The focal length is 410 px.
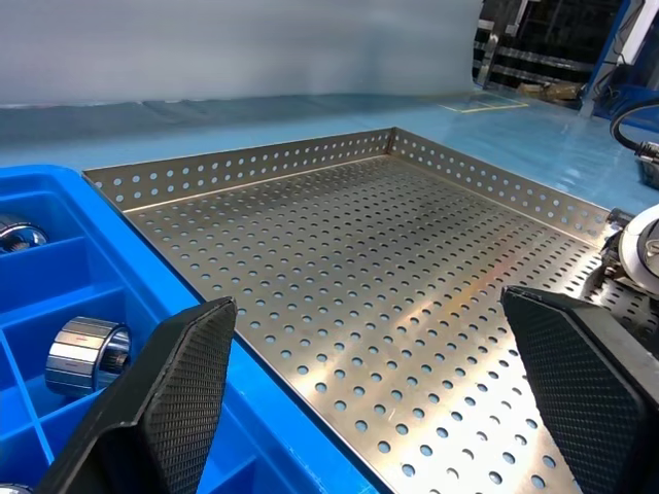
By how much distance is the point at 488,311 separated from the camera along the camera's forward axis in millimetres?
315

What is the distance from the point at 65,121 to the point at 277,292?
41.1 cm

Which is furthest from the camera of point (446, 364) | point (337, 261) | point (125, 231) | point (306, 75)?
point (306, 75)

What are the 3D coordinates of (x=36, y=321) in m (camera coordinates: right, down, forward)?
(-0.136, 0.033, 0.187)

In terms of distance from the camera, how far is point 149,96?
24.43 inches

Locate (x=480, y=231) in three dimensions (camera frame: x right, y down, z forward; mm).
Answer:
(160, -21, 431)

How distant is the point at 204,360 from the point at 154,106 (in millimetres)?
622

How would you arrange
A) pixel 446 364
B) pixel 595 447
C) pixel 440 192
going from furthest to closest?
pixel 440 192
pixel 446 364
pixel 595 447

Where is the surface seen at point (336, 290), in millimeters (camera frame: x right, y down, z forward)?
(5, 31, 310)

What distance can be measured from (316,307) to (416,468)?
0.408 ft

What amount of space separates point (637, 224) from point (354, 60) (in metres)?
0.677

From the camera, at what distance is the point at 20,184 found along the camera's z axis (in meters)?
0.256

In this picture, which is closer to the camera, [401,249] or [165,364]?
[165,364]

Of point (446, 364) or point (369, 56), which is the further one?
point (369, 56)

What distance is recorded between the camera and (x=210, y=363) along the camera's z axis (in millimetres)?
87

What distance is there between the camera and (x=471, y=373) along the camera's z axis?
25.9 cm

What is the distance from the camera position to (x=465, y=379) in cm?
25.4

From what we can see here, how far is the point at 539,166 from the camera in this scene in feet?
2.226

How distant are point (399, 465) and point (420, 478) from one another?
0.038ft

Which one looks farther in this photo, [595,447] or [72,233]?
[72,233]

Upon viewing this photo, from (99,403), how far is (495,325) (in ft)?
0.951

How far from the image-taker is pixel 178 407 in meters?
0.070

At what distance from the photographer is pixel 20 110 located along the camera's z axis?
51.2 cm
